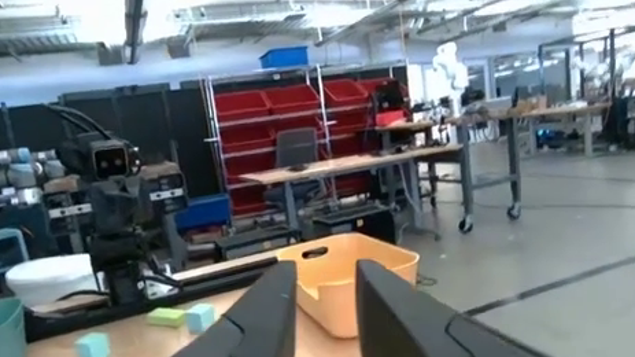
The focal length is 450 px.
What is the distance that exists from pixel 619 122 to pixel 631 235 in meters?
2.706

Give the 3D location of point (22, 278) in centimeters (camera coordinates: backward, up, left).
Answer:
(-190.9, -45.2, 134.7)

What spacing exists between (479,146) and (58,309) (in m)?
4.955

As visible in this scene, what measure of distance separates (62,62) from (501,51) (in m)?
4.803

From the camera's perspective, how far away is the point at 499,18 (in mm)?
5199

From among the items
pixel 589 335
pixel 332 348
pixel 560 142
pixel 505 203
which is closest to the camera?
pixel 332 348

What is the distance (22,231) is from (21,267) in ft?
1.064

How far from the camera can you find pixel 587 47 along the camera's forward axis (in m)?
5.313

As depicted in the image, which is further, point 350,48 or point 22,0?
point 350,48

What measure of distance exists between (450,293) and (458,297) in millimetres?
78

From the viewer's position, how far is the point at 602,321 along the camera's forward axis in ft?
6.914

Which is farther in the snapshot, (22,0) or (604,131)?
(604,131)

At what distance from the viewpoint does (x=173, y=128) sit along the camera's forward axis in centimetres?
406.5

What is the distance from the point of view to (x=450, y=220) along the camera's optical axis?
407.3 centimetres

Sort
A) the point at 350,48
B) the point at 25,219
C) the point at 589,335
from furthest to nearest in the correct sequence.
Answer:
1. the point at 350,48
2. the point at 25,219
3. the point at 589,335

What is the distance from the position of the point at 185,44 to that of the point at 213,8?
48.1cm

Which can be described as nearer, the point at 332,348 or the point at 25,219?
the point at 332,348

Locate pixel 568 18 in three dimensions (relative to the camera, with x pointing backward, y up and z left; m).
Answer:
(-5.310, 1.784, -2.794)

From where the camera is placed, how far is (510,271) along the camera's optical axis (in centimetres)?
282.1

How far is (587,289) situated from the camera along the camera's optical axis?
2458 millimetres

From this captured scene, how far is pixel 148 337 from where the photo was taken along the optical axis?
612 millimetres

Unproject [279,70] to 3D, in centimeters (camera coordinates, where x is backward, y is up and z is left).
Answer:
(-429.3, 102.0, 37.6)

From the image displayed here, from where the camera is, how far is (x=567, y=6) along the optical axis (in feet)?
17.386
